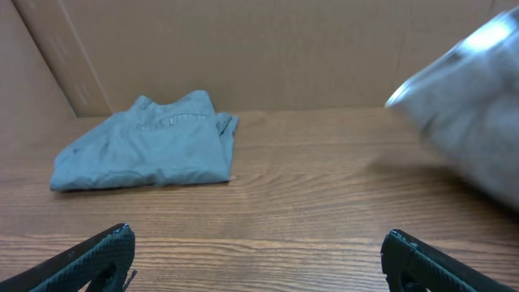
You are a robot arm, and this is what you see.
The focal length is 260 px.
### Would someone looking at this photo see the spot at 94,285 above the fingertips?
no

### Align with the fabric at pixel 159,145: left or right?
left

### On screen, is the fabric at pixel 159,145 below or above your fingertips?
above

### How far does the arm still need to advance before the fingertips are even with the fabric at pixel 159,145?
12.7 in

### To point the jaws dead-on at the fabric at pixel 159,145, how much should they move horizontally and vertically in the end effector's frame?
6.6 in left and 4.7 in down

